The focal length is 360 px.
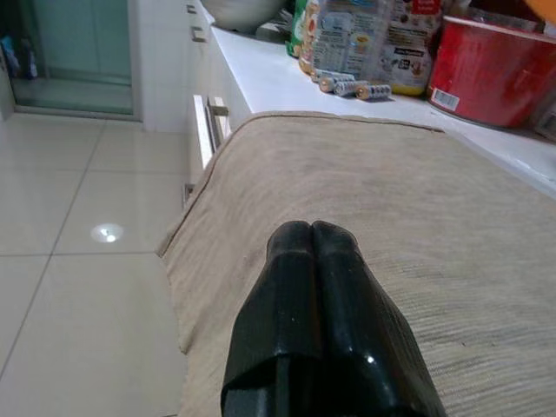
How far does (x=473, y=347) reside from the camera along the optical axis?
0.371ft

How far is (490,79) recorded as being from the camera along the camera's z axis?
33.7 cm

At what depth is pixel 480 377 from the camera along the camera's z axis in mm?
105

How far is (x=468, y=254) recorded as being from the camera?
154mm

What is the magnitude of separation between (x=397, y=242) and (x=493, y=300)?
0.04 meters

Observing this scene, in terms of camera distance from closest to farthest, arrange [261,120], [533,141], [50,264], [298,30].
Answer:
[261,120] < [533,141] < [298,30] < [50,264]

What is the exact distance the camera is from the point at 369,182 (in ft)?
0.64

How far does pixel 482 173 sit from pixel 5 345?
3.414ft

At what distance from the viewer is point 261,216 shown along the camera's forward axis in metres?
0.19

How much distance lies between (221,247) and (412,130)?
185 millimetres

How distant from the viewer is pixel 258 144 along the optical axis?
0.762 ft

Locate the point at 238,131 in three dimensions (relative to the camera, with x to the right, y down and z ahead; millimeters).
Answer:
(-32, -58, 262)

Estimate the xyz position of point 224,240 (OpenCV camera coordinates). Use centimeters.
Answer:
(-3.6, 1.9, 22.1)

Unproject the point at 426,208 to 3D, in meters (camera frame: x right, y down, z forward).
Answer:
(0.075, 0.000, 0.181)

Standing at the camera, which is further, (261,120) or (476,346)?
(261,120)

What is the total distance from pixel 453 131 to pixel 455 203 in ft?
0.52

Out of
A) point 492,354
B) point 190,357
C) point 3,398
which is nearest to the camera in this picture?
point 492,354

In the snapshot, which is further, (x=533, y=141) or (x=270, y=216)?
(x=533, y=141)

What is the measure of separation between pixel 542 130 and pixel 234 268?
1.196ft

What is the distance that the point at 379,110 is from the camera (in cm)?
34.0

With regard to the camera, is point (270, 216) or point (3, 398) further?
point (3, 398)

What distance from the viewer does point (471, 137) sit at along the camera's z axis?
325 millimetres

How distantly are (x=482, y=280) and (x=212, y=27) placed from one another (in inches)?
21.73
